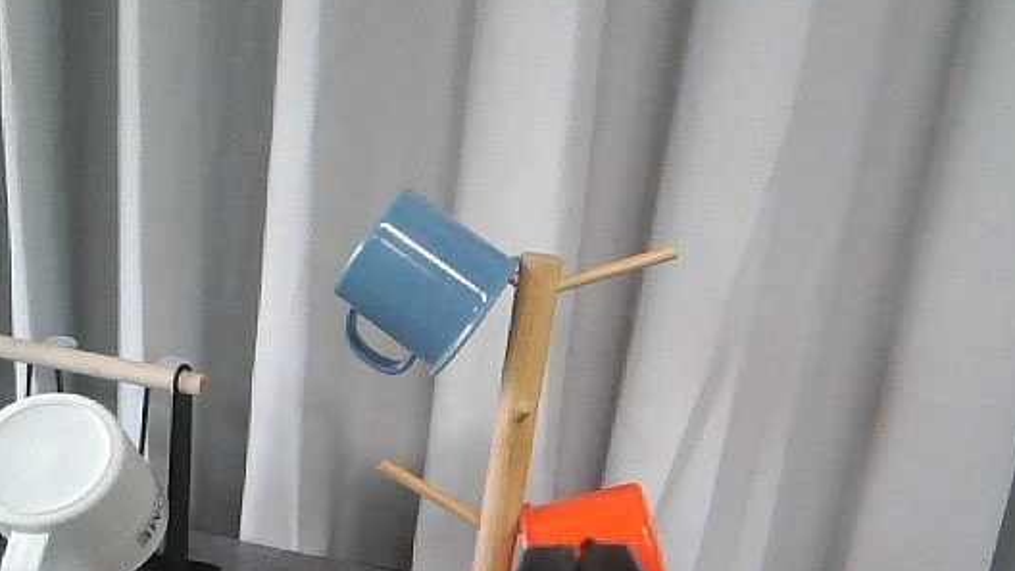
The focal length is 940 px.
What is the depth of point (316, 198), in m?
0.63
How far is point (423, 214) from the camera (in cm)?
45.5
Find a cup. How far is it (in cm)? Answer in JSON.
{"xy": [420, 277], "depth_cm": 44.5}
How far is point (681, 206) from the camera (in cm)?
60.9
